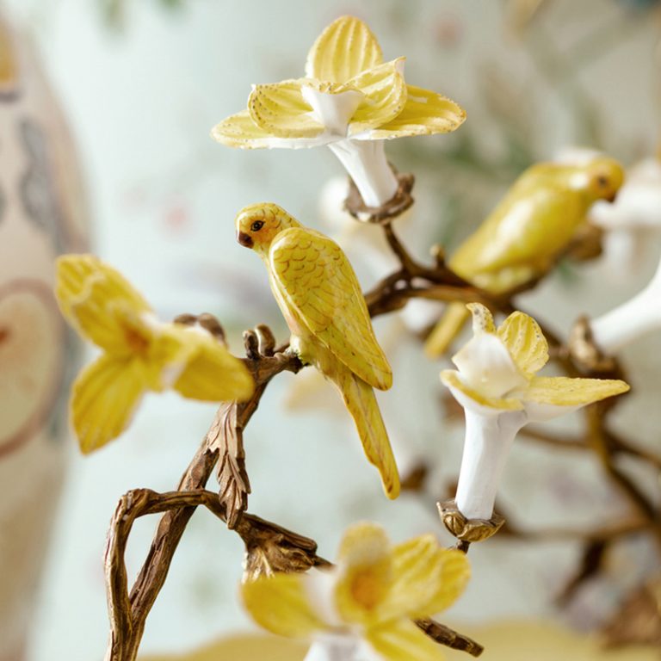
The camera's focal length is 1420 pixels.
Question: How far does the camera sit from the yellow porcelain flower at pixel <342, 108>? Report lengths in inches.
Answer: The depth is 15.5 in.

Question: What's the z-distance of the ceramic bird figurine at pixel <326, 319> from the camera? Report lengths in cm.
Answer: Depth: 38.3 cm.

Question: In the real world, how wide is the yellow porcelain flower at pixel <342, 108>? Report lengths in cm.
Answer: Roughly 6.9 cm.

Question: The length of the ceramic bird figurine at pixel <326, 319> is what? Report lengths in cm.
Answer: Approximately 8.6 cm.

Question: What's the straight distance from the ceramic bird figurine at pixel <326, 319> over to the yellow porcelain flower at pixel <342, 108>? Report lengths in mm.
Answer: Around 60 mm, point to point.

